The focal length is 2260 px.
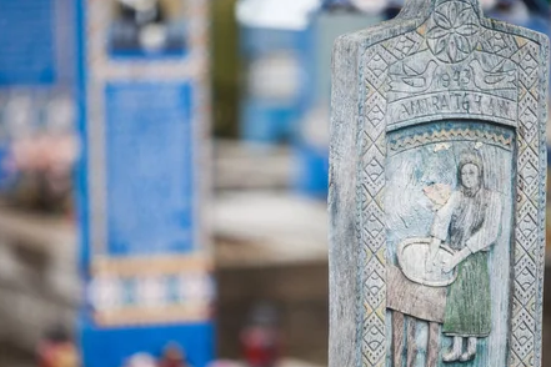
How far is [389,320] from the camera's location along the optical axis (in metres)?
6.50

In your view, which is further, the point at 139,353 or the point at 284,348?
the point at 284,348

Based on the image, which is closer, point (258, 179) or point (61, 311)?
point (61, 311)

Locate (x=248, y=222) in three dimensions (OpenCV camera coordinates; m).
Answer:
(-0.22, 0.32, 18.32)

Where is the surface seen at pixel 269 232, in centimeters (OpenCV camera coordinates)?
(-5, 38, 1743)

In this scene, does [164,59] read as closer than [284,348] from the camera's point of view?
Yes

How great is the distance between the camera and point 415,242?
6532 millimetres

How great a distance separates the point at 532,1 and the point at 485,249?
3.04 m

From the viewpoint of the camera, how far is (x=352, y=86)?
20.9 feet

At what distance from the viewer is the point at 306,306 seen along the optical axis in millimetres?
15465

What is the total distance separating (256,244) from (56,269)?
6.39 feet

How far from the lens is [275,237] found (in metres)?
17.0

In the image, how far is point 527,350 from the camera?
22.1ft

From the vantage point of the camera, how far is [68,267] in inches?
584

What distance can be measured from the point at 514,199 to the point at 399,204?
40 centimetres

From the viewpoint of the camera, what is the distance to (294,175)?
71.9 ft

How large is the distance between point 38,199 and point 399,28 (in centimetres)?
1175

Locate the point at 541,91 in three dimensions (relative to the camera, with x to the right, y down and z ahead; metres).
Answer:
(0.79, -0.27, 6.72)

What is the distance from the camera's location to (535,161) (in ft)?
22.0

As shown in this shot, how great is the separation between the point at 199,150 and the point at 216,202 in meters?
7.73

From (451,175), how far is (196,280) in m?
6.40

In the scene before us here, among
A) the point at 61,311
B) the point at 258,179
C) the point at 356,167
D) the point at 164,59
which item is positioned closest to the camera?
the point at 356,167

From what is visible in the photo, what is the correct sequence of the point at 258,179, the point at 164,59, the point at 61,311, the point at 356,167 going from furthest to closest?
the point at 258,179 → the point at 61,311 → the point at 164,59 → the point at 356,167
